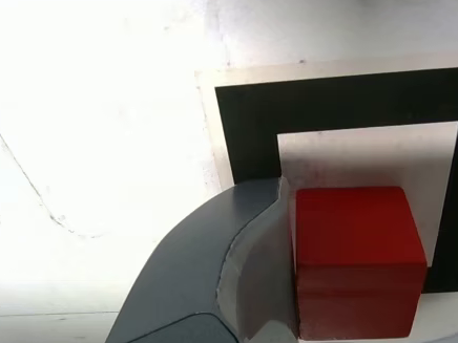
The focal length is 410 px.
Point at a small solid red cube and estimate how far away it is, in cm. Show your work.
Pixel: (360, 253)
Opposite edges: (296, 264), (425, 261)
Span in pixels = √((425 − 296)² + (264 − 261)²) = 129 px
Physical span ≈ 3.9 cm
Distance from the camera = focal length × physical span ÷ span in pixels = 410 × 3.9 ÷ 129 = 12.4 cm
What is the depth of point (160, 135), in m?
0.142
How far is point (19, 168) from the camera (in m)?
0.152
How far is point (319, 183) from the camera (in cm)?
15.3
